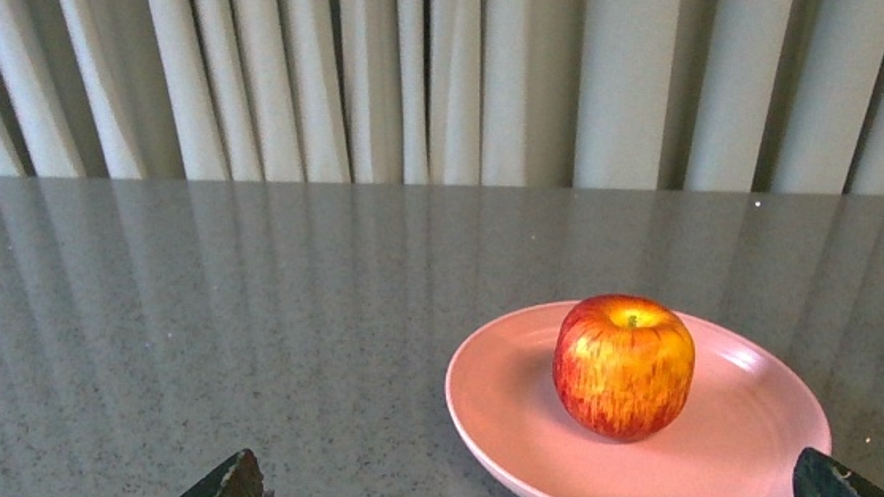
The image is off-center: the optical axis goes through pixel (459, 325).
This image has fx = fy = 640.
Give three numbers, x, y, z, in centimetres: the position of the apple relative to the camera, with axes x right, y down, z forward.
(7.8, 1.6, 30.0)

